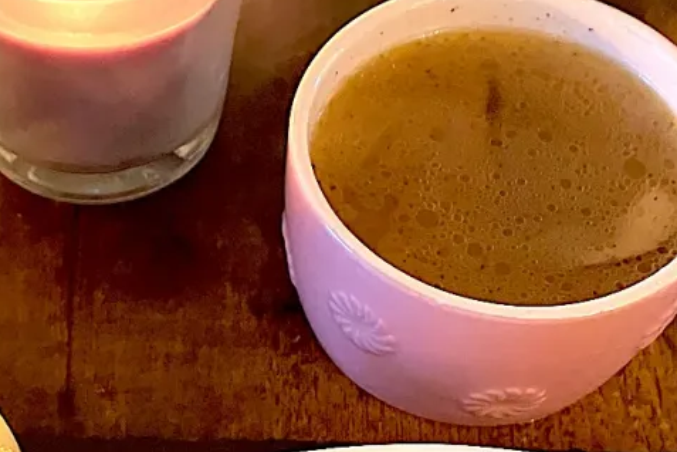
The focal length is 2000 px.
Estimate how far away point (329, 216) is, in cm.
36.7
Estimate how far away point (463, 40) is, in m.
0.388
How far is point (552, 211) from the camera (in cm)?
37.5
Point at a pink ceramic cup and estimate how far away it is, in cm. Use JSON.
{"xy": [477, 333], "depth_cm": 35.8}
